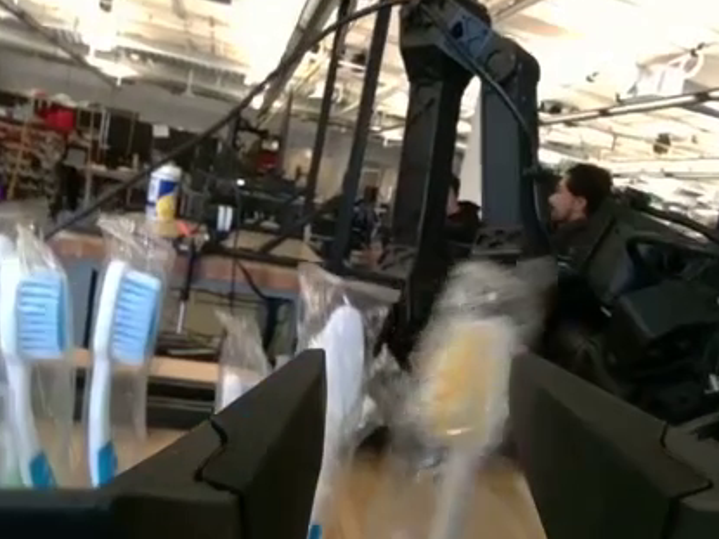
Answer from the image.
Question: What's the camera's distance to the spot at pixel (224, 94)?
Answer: About 4.92 m

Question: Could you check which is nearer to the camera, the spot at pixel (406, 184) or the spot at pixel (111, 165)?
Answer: The spot at pixel (406, 184)

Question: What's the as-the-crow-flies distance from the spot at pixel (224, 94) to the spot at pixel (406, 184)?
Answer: About 4.79 m

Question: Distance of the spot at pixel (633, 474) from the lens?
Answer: About 0.06 m

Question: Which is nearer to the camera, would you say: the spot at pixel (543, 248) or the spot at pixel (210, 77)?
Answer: The spot at pixel (543, 248)

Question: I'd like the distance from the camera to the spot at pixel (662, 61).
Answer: About 4.24 m

